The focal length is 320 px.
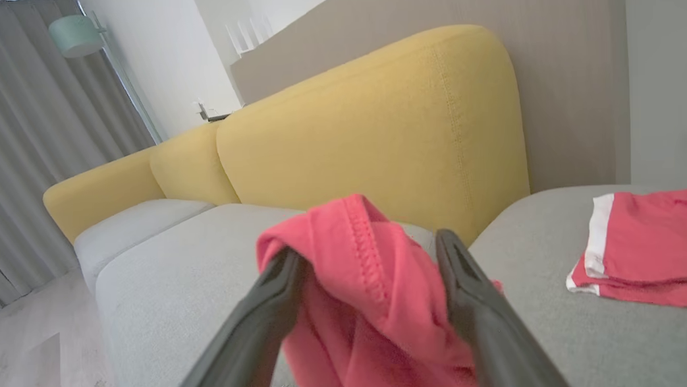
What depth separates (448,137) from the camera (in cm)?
59.6

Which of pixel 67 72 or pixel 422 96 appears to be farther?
pixel 67 72

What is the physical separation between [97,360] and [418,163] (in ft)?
4.713

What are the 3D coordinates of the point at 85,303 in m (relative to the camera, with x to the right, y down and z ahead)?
(-1.471, 0.628, 1.864)

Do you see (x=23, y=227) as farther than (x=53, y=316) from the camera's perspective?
Yes

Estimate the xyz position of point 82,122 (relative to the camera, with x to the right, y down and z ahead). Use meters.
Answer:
(-2.146, -0.578, 2.791)

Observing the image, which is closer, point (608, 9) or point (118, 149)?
point (608, 9)

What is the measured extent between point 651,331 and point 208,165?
1534 millimetres

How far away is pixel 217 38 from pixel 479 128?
4.786ft

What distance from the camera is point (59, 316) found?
1827mm

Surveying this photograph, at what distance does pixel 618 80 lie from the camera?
65.6cm

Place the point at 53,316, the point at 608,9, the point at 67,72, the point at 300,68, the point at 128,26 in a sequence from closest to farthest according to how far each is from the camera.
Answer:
the point at 608,9
the point at 300,68
the point at 53,316
the point at 128,26
the point at 67,72

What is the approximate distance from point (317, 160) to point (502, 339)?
2.792 ft

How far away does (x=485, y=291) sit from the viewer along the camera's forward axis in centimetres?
7.4

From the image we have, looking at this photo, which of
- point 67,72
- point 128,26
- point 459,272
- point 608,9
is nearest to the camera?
point 459,272

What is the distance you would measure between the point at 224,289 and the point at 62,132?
3002mm

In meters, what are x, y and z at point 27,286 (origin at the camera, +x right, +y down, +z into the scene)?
(-2.441, 0.717, 2.528)

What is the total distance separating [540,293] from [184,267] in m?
0.752

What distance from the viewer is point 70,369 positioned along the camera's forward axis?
1.238 meters

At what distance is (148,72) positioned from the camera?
2406mm

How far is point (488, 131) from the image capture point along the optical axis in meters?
0.621

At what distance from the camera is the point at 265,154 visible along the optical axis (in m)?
1.105

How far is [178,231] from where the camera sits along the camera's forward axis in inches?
45.20
